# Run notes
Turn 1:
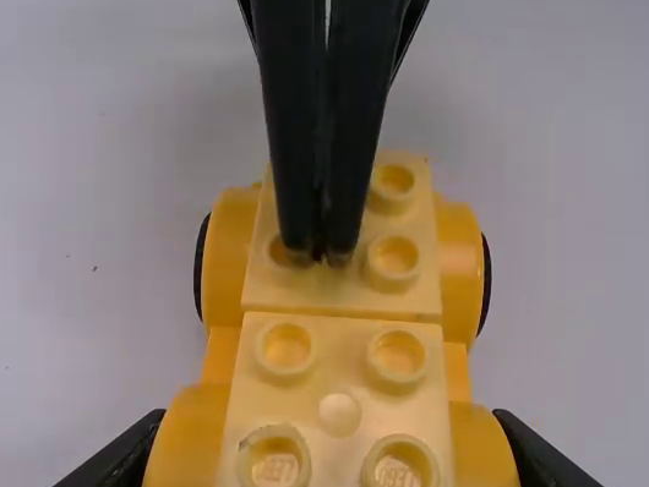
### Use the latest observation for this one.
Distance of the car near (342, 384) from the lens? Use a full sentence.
As far as I can tell, the car near (342, 384) is 7 cm from the camera.

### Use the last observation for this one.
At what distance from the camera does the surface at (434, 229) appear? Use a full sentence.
Seen from the camera, the surface at (434, 229) lies at a depth of 8 cm.

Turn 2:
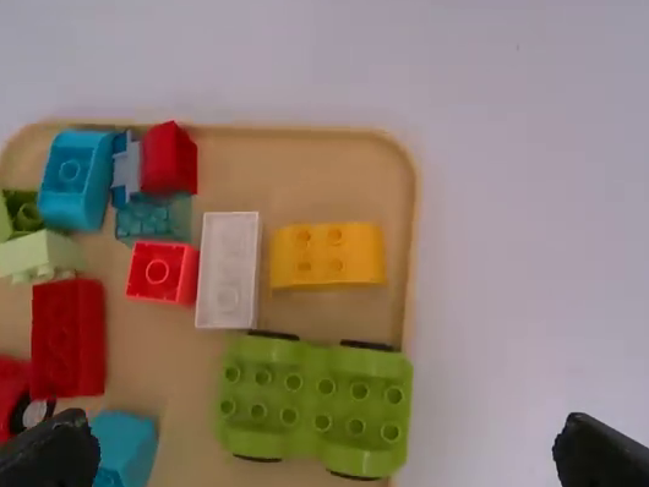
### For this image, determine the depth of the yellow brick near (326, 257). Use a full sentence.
From the lens, the yellow brick near (326, 257) is about 24 cm away.

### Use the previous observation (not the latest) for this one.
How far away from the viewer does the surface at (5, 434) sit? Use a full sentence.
The surface at (5, 434) has a depth from the camera of 10 cm.

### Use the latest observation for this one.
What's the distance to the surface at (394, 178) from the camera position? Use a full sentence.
The image puts the surface at (394, 178) at a depth of 27 cm.

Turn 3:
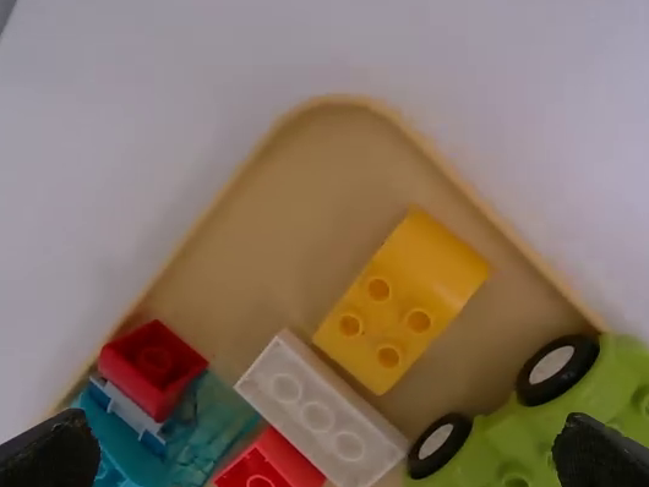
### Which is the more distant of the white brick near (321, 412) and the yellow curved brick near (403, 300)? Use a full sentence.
As for the white brick near (321, 412) and the yellow curved brick near (403, 300), the farther away is the white brick.

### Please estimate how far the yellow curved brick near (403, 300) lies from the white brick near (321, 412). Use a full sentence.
The estimated distance from the white brick near (321, 412) to the yellow curved brick near (403, 300) is 6 cm.

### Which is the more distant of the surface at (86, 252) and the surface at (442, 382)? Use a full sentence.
As for the surface at (86, 252) and the surface at (442, 382), the farther away is the surface at (86, 252).

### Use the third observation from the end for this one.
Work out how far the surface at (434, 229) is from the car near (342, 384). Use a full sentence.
distance from the surface at (434, 229) to the car near (342, 384) is roughly 3 cm

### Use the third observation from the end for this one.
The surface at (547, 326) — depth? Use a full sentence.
The camera sees the surface at (547, 326) at a depth of 12 cm.

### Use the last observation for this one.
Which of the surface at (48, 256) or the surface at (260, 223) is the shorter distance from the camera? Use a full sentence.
Between the surface at (48, 256) and the surface at (260, 223), the one more in the foreground is the surface at (260, 223).

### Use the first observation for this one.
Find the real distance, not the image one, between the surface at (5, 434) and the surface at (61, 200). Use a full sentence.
The surface at (61, 200) lies at a distance from the surface at (5, 434) of about 7 cm.

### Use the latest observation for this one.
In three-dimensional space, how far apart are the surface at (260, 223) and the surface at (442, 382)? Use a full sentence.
In the real scene, the surface at (260, 223) and the surface at (442, 382) are separated by 9 cm, point to point.

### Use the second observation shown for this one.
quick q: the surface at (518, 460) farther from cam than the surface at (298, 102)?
No.

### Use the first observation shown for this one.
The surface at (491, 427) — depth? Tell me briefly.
The surface at (491, 427) is at a depth of 7 cm.

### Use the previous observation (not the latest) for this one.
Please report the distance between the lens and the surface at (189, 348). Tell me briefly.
The camera depth at the surface at (189, 348) is 26 cm.

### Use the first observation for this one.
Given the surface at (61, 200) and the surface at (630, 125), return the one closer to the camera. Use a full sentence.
Between the surface at (61, 200) and the surface at (630, 125), the one that comes first in depth is the surface at (61, 200).

